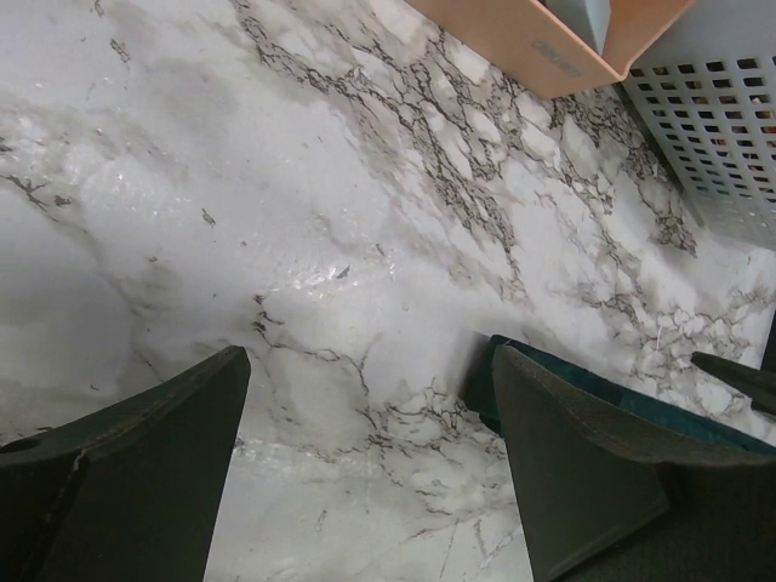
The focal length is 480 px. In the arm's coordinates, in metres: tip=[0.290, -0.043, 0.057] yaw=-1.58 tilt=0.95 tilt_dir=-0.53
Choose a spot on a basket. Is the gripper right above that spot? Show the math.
Basket: pixel (518, 35)
Going straight down, the gripper lands at: (309, 336)
Error right in the picture: about 0.083 m
Error up in the picture: about 0.123 m
Picture right, in the arm's axes = (cos(yaw), sin(yaw)) = (cos(-1.58), sin(-1.58)) = (-0.009, -1.000)
Picture up, in the arm's axes = (-sin(yaw), cos(yaw)) = (1.000, -0.009)
Move = error right * picture right + error up * picture up = 0.083 * (-0.009, -1.000) + 0.123 * (1.000, -0.009) = (0.122, -0.084) m
New position = tip + move = (0.290, -0.043) + (0.122, -0.084) = (0.412, -0.127) m
Distance to move = sqrt(0.122^2 + (-0.084)^2) = 0.148 m
Lined up (within 0.02 m)? 0.148 >= 0.02, so no
